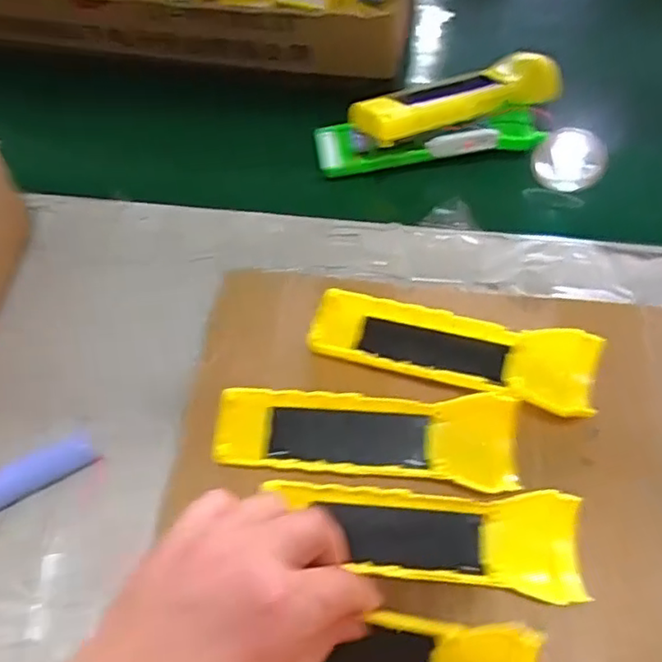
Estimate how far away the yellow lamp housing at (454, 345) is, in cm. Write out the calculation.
Opposite edges: (307, 330), (595, 379)
Actual size: about 17.4 cm
Size in the image = sqrt((595 - 307)^2 + (379 - 330)^2) = 292 px
Focal length: about 620 px
Depth = focal length * actual size / size in the image = 620 * 17.4 / 292 = 36.9 cm
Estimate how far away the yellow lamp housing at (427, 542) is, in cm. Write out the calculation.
Opposite edges: (262, 488), (582, 501)
Actual size: about 16.5 cm
Size in the image = sqrt((582 - 262)^2 + (501 - 488)^2) = 320 px
Depth = focal length * actual size / size in the image = 620 * 16.5 / 320 = 32.0 cm
